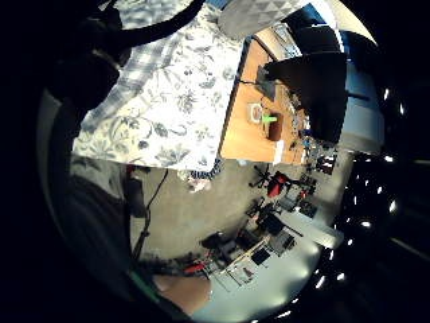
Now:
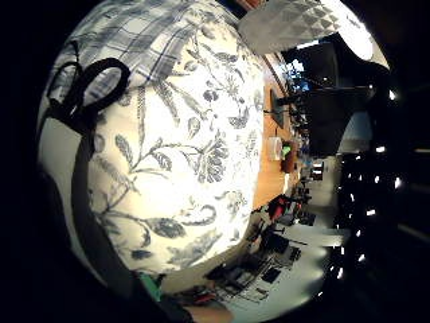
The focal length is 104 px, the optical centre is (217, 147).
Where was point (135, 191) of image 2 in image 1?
[151, 108]
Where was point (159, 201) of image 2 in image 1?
[159, 113]
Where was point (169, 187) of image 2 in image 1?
[164, 109]
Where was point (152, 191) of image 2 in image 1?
[157, 109]
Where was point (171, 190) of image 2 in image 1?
[165, 110]
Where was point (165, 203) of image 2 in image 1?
[162, 115]
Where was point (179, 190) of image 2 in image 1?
[168, 111]
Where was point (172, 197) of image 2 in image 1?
[165, 113]
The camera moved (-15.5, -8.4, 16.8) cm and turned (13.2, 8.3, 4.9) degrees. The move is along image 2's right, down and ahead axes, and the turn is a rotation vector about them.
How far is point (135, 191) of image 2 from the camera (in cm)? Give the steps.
Match in image 1: (151, 108)
Lens distortion: too large to triangulate
Depth by eye ≈ 8.7 cm
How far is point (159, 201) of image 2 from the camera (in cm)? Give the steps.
Match in image 1: (159, 113)
Lens distortion: too large to triangulate
Depth by eye ≈ 10.4 cm
